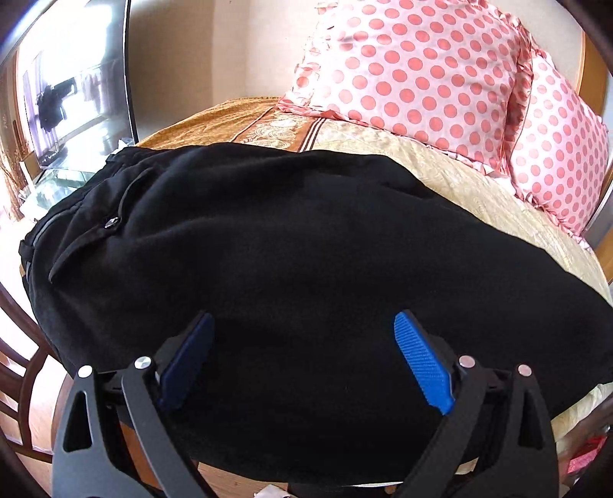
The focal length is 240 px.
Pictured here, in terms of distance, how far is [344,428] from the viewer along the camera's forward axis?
0.083 meters

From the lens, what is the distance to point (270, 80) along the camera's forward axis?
489mm

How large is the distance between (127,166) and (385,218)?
25.6 cm

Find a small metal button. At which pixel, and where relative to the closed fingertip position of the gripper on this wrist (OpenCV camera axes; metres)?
[113, 221], offset (-0.139, -0.055, -0.004)

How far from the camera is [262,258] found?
0.436ft

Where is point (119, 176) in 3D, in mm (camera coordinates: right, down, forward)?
(-177, -69, 163)

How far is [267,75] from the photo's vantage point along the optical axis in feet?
1.574

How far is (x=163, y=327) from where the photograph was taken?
0.098m

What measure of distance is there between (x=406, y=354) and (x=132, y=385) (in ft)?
0.371

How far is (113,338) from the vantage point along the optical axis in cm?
8.4

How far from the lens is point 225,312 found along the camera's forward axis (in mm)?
111

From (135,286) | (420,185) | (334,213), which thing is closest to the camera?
(135,286)

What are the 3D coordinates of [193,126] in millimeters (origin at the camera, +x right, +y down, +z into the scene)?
(-189, -207, 322)

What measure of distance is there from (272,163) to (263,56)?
49.8 centimetres

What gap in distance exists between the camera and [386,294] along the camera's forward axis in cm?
13.6

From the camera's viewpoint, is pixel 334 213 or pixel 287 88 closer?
pixel 334 213

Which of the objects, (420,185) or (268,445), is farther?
(420,185)

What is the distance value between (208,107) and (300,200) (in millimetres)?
628
